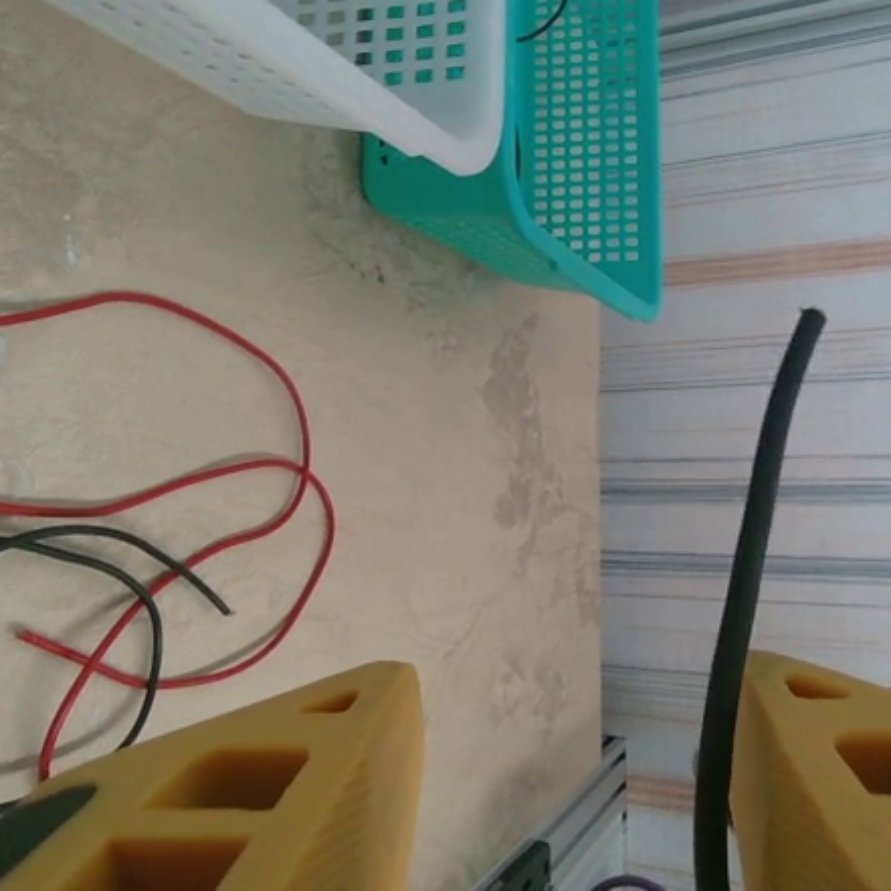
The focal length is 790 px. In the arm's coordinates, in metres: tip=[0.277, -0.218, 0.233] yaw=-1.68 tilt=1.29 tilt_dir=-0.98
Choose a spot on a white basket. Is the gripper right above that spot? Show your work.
White basket: pixel (330, 23)
Spot straight below the gripper: left of the picture
Offset right in the picture ≈ 0.158 m
Offset up in the picture ≈ 0.257 m
Picture right, in the arm's axes = (cos(yaw), sin(yaw)) = (cos(-1.68), sin(-1.68)) = (-0.109, -0.994)
Picture up, in the arm's axes = (-sin(yaw), cos(yaw)) = (0.994, -0.109)
Move = offset right × picture right + offset up × picture up = 0.158 × (-0.109, -0.994) + 0.257 × (0.994, -0.109) = (0.238, -0.185) m
New position = tip + move = (0.277, -0.218) + (0.238, -0.185) = (0.515, -0.403) m
Length of the move = √(0.238² + (-0.185)²) = 0.301 m
Lined up (within 0.02 m)? 0.301 ≥ 0.02, so no
